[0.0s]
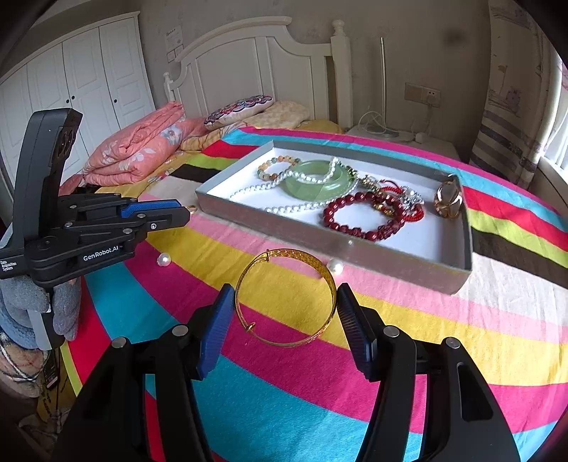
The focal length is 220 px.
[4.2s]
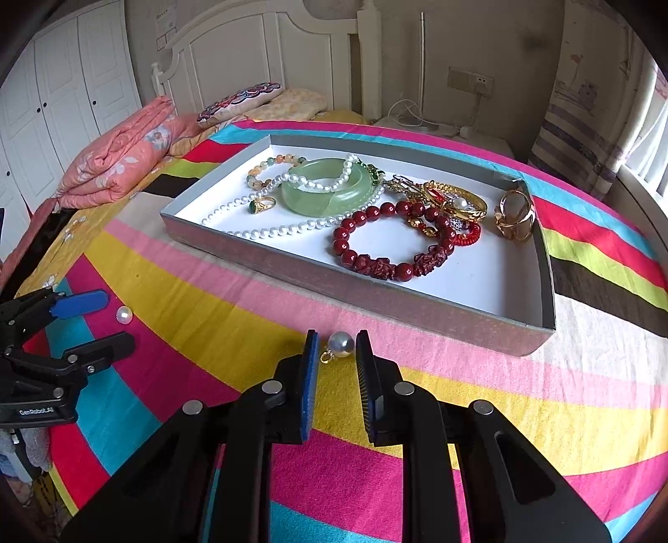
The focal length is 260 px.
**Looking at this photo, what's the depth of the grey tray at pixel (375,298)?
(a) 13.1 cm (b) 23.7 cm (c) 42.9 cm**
a

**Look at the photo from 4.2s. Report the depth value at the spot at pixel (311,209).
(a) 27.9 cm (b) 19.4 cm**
b

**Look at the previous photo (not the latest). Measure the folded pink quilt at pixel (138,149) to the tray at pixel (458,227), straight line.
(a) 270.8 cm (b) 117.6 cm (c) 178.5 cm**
b

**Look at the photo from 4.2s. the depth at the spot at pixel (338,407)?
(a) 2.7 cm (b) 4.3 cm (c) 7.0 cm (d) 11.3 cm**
d

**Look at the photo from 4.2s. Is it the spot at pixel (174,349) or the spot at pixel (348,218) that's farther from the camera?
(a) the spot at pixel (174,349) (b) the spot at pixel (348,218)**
b

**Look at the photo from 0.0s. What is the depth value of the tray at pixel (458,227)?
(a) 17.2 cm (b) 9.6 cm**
a

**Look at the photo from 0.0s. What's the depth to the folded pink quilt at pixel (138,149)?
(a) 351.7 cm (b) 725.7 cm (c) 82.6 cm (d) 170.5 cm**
c

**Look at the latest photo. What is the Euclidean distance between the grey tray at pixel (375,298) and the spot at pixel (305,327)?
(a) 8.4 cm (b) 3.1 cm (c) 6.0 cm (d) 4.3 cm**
d

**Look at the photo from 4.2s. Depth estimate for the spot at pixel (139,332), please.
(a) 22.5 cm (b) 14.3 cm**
b

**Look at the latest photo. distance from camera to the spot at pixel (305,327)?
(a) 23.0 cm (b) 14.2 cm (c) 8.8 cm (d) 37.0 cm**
b

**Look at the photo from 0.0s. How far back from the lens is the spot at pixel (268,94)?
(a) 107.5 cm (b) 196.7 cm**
a

